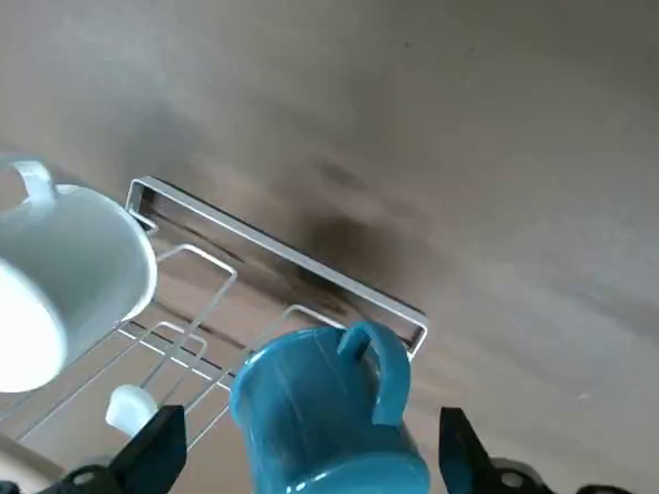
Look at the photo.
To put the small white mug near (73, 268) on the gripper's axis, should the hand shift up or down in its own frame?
up
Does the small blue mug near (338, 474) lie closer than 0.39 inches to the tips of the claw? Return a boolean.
false
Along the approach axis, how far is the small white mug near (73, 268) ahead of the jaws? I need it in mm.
roughly 22 millimeters
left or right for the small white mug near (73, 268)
left
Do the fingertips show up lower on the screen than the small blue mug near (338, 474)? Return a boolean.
false
